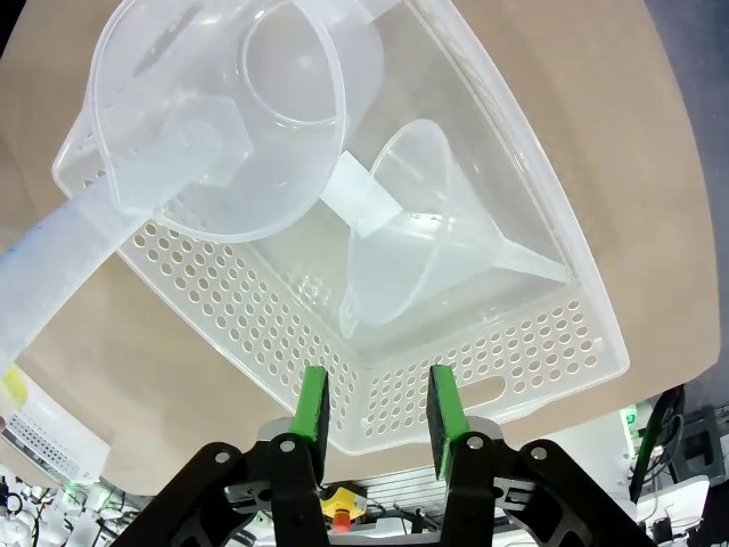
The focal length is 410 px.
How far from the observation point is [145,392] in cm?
45.9

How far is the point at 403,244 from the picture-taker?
27.2cm

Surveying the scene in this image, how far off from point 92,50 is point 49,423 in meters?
0.634

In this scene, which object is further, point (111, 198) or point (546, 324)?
point (546, 324)

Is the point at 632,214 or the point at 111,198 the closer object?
the point at 111,198

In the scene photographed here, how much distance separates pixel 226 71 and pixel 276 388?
20.5 centimetres

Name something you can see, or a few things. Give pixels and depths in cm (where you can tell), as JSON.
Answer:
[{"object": "clear handled beaker", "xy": [216, 125]}, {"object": "funnel", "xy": [422, 239], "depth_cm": 26.7}]

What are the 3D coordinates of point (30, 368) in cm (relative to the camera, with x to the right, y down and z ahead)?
(-56.4, 14.8, 51.8)

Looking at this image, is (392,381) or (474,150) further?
(392,381)

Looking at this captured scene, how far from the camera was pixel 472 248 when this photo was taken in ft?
0.867

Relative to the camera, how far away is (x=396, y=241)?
27.1 centimetres

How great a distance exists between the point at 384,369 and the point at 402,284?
0.282ft

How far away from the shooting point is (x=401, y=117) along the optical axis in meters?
0.221

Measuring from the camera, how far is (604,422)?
0.487 metres

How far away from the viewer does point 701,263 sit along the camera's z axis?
0.766 feet

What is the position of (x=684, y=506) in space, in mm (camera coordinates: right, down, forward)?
(745, 529, 649)

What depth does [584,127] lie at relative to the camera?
203 mm

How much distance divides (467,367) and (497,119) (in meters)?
0.168
